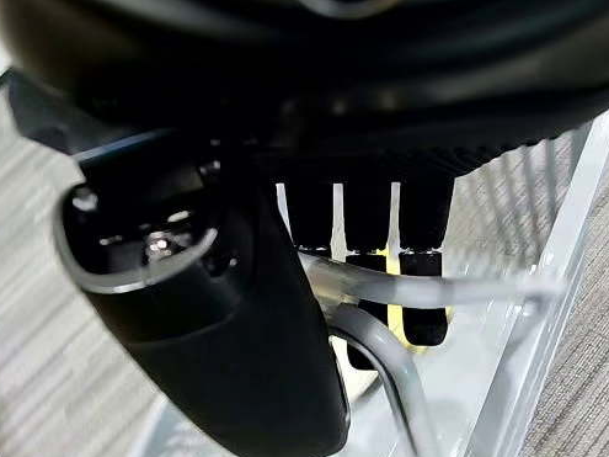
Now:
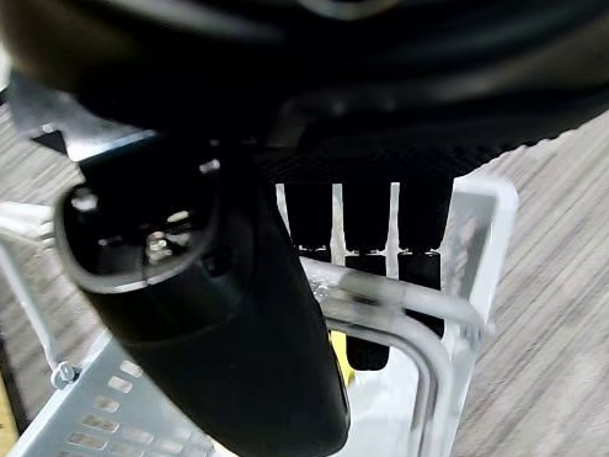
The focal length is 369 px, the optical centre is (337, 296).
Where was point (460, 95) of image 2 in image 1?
on the gripper
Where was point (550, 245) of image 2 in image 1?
hidden
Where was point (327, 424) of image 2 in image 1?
on the gripper
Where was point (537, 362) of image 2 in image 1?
hidden
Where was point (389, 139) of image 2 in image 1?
on the gripper
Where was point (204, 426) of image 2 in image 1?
on the gripper
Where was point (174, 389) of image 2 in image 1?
on the gripper
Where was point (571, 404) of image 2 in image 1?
hidden
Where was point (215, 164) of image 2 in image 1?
on the gripper
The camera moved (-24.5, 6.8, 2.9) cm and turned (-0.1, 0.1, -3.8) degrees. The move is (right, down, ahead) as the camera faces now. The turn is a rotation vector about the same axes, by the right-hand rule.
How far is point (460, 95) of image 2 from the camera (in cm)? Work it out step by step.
Match in image 1: it moves with the camera, so can't triangulate
Depth by eye ≈ 4.7 cm
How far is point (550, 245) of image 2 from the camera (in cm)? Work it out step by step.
Match in image 1: hidden, so can't triangulate
Depth by eye ≈ 71.1 cm
